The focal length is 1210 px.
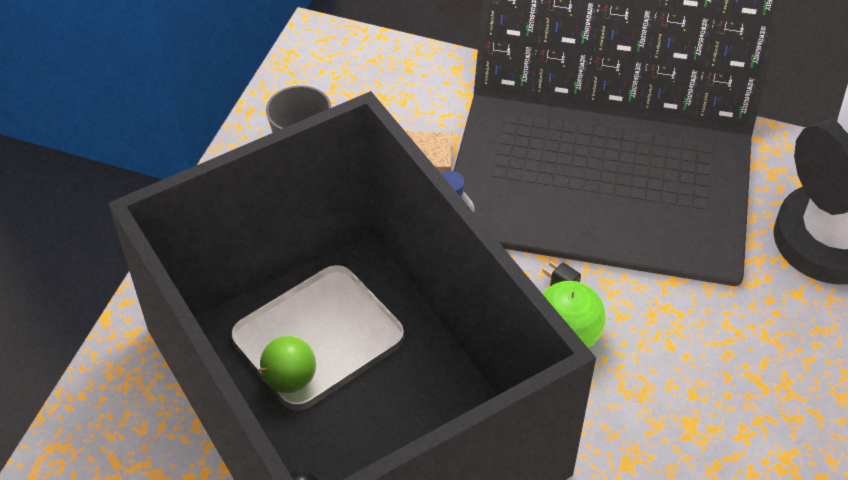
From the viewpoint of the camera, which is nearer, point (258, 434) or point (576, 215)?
point (258, 434)

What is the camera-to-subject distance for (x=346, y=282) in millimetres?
1403

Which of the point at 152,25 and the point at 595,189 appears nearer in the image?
the point at 595,189

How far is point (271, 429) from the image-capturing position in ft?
4.214

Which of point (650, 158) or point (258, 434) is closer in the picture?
point (258, 434)

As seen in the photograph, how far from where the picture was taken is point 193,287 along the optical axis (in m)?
1.338

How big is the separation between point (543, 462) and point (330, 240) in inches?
15.34

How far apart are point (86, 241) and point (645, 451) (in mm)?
1397

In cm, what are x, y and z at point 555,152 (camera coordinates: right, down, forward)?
(16.5, -11.0, 152.3)

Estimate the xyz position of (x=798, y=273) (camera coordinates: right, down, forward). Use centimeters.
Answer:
(43.8, 3.9, 141.8)

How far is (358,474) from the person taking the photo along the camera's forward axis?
1.009 meters

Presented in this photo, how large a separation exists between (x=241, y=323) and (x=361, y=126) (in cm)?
26.1

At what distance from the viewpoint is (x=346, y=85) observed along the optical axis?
161.7 centimetres

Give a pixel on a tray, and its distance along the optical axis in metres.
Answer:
(328, 328), 1.362 metres

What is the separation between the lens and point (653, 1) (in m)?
1.471

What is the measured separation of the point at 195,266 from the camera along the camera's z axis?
1315 millimetres

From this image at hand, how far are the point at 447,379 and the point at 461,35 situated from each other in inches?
59.38

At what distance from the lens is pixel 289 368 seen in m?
1.265
